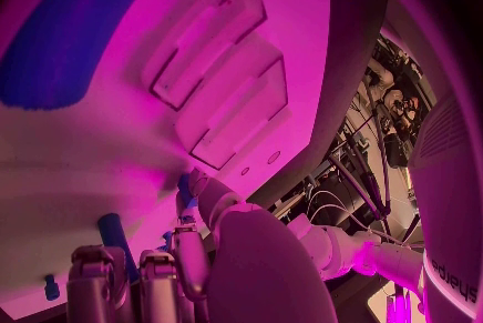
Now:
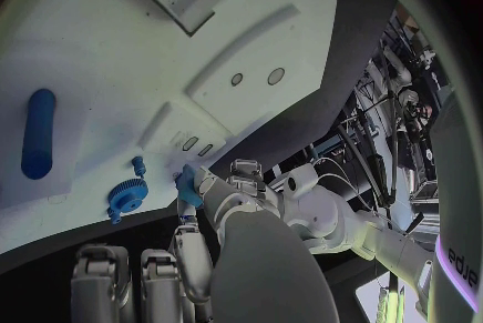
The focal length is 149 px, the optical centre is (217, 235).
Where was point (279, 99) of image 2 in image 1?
[277, 166]
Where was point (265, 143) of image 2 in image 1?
[266, 193]
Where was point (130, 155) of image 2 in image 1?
[162, 232]
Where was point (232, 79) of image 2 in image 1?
[241, 172]
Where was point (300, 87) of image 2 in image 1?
[293, 151]
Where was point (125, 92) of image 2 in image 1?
[166, 197]
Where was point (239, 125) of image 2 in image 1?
[246, 194]
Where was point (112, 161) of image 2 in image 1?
[148, 238]
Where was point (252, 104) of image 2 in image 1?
[255, 179]
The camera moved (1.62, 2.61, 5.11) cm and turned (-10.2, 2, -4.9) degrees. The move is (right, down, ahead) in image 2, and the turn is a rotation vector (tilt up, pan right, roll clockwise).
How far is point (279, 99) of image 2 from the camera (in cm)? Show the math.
In image 1: (277, 166)
Lens distortion: too large to triangulate
Estimated depth ≈ 16.4 cm
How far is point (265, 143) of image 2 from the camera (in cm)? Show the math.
In image 1: (266, 193)
Lens distortion: too large to triangulate
Estimated depth ≈ 31.9 cm
